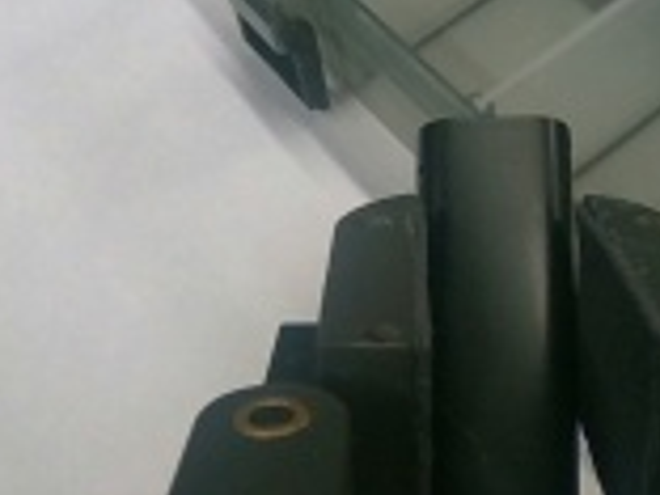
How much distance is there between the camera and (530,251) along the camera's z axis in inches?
3.67

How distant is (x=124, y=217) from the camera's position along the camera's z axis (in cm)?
20.0

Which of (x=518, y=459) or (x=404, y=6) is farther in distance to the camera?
(x=404, y=6)

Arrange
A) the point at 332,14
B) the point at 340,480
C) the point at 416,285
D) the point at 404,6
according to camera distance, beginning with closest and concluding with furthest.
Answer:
the point at 340,480 < the point at 416,285 < the point at 332,14 < the point at 404,6

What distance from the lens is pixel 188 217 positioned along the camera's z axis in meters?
0.196

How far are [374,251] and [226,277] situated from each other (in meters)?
0.098

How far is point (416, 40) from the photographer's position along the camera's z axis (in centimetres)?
20.2

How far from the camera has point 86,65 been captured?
222mm

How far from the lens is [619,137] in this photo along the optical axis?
18.3 centimetres

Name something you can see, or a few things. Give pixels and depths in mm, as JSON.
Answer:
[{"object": "black clip", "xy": [501, 361], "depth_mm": 89}]

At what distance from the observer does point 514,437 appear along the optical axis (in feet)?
0.283

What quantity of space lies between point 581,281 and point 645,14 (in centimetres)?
8.0

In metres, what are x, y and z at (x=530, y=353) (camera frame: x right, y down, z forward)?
(0.020, 0.010, 0.089)

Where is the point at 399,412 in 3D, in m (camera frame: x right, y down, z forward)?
(0.006, 0.014, 0.077)

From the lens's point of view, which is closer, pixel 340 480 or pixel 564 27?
pixel 340 480

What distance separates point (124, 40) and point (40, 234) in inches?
2.07

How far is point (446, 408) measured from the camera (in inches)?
3.48

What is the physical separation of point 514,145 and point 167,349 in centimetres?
10.4
